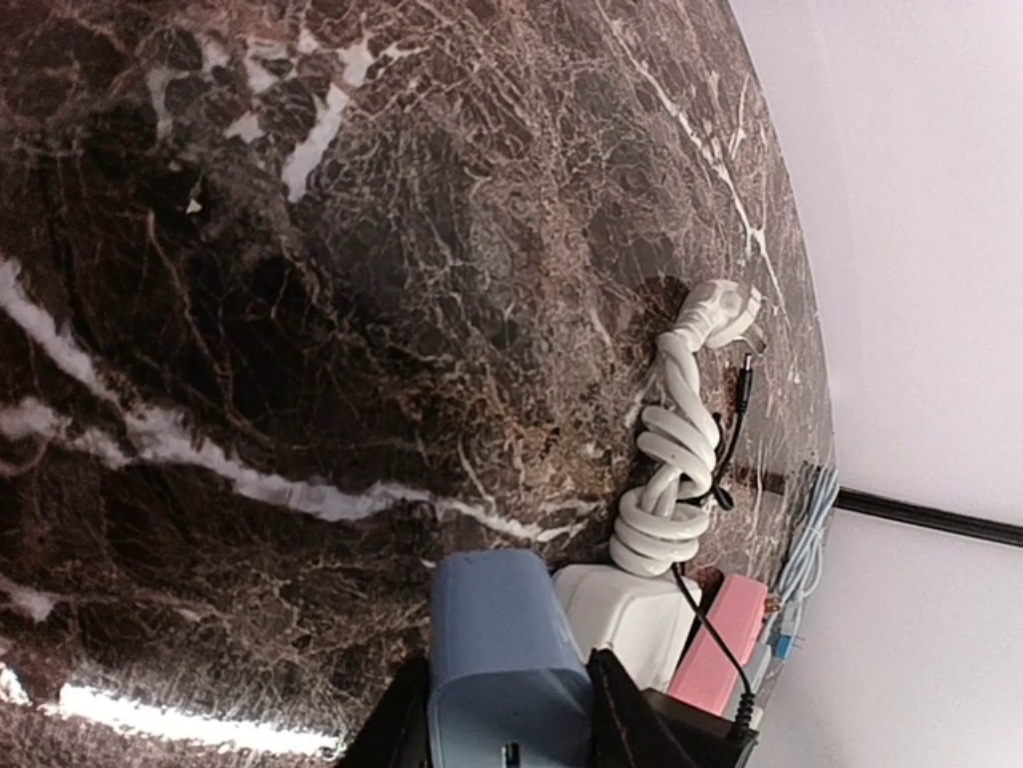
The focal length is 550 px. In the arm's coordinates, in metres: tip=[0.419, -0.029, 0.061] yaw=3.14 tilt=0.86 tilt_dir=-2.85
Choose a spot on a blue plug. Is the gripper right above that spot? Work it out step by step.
Blue plug: at (502, 666)
Going straight down, the gripper lands at: (368, 590)
Error right in the image ≈ -0.011 m (as if seen from straight overhead; perspective puts the point's pixel right of the landing spot)
Error up in the image ≈ 0.014 m (as if seen from straight overhead; perspective puts the point's pixel below the landing spot)
Image right, in the arm's axes = (cos(yaw), sin(yaw)) = (cos(3.14), sin(3.14)) = (-1.000, 0.002)
Image up, in the arm's axes = (-sin(yaw), cos(yaw)) = (-0.002, -1.000)
Move = error right × image right + error up × image up = -0.011 × (-1.000, 0.002) + 0.014 × (-0.002, -1.000) = (0.011, -0.014) m
Goal = tip + move = (0.419, -0.029) + (0.011, -0.014) = (0.430, -0.043) m
Length of the move = √(0.011² + (-0.014)²) = 0.018 m
Lined up (within 0.02 m)? 0.018 < 0.02, so yes
